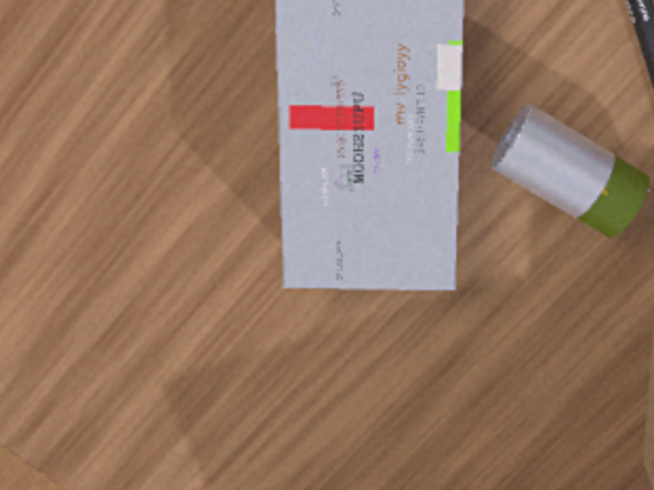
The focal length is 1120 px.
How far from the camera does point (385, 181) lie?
0.375 metres

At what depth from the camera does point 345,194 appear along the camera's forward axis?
1.238 ft

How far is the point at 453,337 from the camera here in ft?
1.402

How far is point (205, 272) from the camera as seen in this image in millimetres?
427

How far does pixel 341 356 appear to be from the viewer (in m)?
0.434

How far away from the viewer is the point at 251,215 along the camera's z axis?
418 millimetres

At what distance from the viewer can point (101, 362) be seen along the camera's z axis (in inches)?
17.44

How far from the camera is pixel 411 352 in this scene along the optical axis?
431 millimetres
